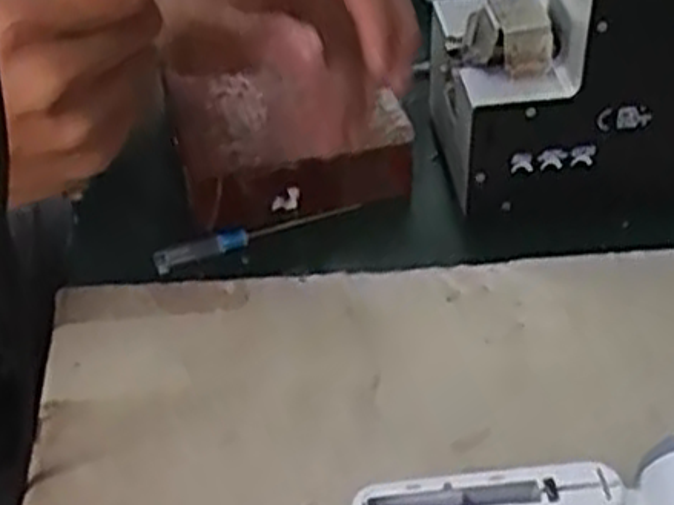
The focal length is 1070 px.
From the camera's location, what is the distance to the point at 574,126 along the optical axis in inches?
22.37

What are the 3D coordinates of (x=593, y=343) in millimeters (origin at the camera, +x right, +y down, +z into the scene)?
(125, 44, 528)

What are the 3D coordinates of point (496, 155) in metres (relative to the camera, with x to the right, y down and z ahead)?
(0.085, -0.051, 0.576)

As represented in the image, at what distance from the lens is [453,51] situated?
611 mm

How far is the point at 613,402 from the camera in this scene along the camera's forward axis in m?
0.50

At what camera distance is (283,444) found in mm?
484

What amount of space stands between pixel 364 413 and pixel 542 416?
3.22 inches

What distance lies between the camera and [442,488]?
1.370 ft

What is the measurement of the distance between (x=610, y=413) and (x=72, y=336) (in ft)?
0.88

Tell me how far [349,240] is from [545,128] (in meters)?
0.12

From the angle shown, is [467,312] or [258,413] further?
[467,312]

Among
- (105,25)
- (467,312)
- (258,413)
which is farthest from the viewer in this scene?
(467,312)

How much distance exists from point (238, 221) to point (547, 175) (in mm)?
171

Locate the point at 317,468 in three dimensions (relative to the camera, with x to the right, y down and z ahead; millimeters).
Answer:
(-9, 96, 474)

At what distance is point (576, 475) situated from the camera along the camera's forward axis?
1.364 feet

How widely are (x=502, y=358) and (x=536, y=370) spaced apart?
1.8 centimetres

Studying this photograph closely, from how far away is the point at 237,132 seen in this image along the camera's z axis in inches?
23.59

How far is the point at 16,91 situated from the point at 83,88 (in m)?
0.03

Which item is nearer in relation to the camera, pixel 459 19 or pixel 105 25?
pixel 105 25

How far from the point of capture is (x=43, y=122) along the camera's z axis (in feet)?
1.30

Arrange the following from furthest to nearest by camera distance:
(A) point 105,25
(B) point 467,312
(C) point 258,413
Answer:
(B) point 467,312 > (C) point 258,413 > (A) point 105,25

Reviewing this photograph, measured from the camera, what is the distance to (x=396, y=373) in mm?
528

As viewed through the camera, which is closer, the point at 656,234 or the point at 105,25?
the point at 105,25
